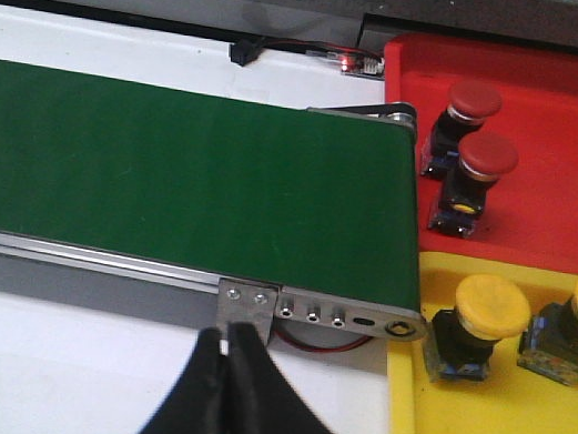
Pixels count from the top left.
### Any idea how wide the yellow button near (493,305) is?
roughly 37 mm

